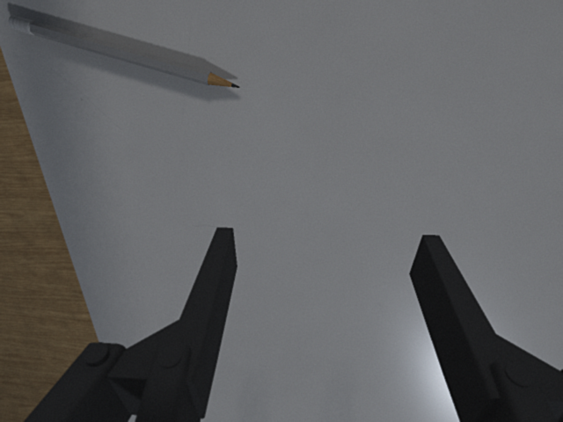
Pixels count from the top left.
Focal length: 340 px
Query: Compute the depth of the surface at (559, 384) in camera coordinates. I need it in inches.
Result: 2.6
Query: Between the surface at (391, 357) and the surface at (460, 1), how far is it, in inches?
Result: 8.9
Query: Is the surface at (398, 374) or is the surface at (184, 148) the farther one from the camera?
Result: surface at (398, 374)
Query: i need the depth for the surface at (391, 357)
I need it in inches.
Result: 9.8
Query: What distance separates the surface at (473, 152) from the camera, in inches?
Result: 7.3
